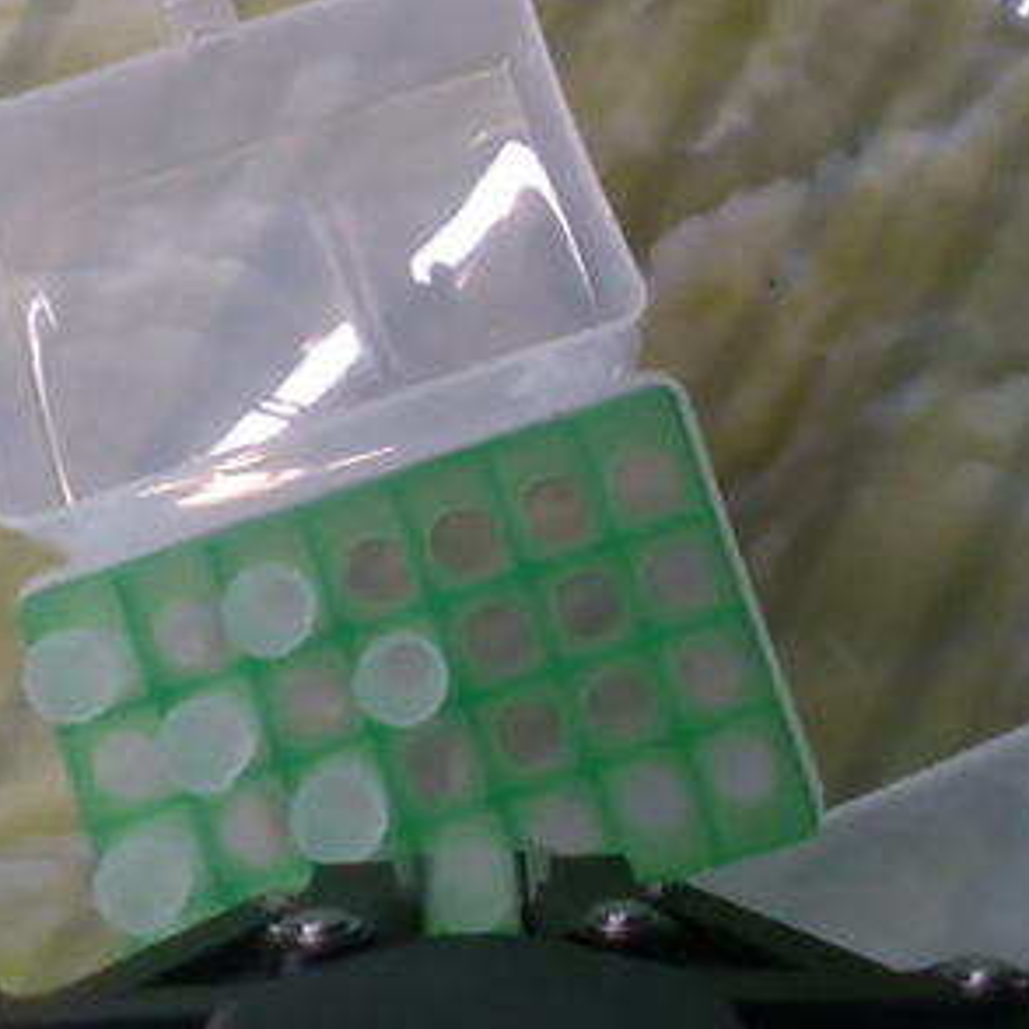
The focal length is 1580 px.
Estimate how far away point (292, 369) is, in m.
0.404
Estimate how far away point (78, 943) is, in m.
0.403
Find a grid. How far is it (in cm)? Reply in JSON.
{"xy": [579, 733], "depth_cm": 26.9}
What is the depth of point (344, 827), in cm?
26.6
